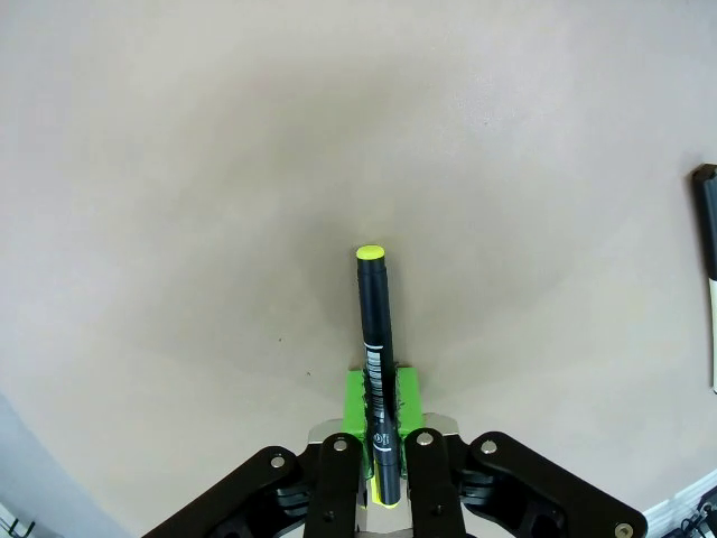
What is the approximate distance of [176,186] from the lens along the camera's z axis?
129 millimetres

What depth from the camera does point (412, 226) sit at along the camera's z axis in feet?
0.435

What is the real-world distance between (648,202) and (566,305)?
5.2cm

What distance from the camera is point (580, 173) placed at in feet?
0.403

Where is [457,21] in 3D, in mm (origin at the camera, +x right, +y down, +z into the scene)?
(31, -77, 106)

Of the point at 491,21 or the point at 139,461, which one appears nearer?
the point at 491,21

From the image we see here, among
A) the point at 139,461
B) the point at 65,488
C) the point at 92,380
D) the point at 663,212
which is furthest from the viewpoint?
the point at 65,488

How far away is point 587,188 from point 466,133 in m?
0.049

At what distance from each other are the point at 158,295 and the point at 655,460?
286 millimetres

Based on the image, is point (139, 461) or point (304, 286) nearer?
point (304, 286)

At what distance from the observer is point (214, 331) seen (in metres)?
0.150

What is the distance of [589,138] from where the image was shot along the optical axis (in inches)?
4.65

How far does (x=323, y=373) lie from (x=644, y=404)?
163mm

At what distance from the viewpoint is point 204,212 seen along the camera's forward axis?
0.435 feet

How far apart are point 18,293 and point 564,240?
0.241 m

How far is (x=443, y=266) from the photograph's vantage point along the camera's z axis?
138 millimetres

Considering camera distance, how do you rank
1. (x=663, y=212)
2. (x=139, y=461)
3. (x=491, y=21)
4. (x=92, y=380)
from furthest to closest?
1. (x=139, y=461)
2. (x=92, y=380)
3. (x=663, y=212)
4. (x=491, y=21)

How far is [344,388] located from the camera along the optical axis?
0.159m

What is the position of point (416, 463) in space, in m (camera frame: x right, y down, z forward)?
(0.015, 0.048, 0.094)

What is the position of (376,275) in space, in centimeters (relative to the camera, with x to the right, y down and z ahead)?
(0.6, 0.1, 13.1)

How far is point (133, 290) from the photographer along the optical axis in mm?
145

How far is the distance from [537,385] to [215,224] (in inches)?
5.63

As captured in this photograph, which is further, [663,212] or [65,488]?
[65,488]
